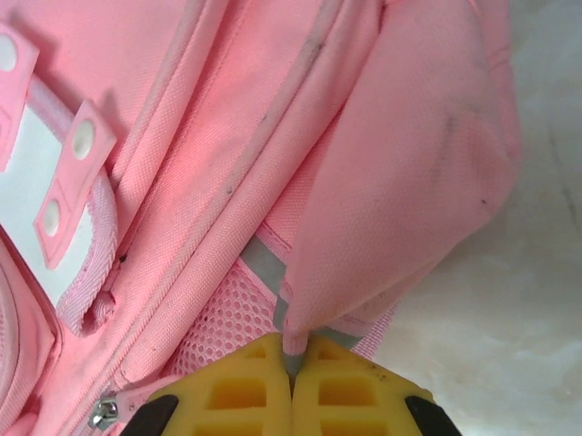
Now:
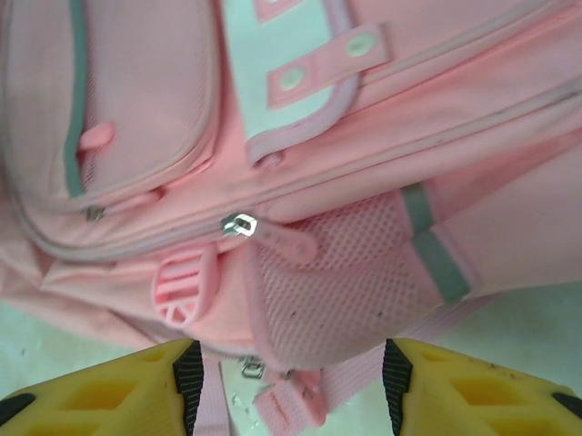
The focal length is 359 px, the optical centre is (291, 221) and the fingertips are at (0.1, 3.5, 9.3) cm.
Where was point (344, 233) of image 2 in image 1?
[213, 346]
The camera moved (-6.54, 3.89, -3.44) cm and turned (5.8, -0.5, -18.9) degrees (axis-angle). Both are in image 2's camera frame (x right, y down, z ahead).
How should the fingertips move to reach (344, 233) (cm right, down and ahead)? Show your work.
Match in image 1: (213, 346)
Lens distortion: small
Without the rotation = (213, 346) rotated by (-5.8, 0.5, 18.9) degrees = (170, 354)
Disparity in x = 170 − 344 = -174 px
Pixels from centre = 170 − 291 = -121 px
Depth = (focal length × move right − pixels from centre × move ahead) / disparity = (359 × (-6.54) − (-121) × (-3.44)) / (-174) = (-2347.86 − 416.24) / (-174) = -2764.1 / (-174) = 15.9 cm
Right of the camera = (x − centre x) × depth / focal length = (344 − 291) × 15.9 / 359 = 2.3 cm
Down from the camera = (y − centre y) × depth / focal length = (233 − 221) × 15.9 / 359 = 0.5 cm
Offset = (right, down, depth) − fingertips = (2.3, 0.5, 15.9) − (0.1, 3.5, 9.3) = (2.2, -3.0, 6.6) cm
Between the fingers? no
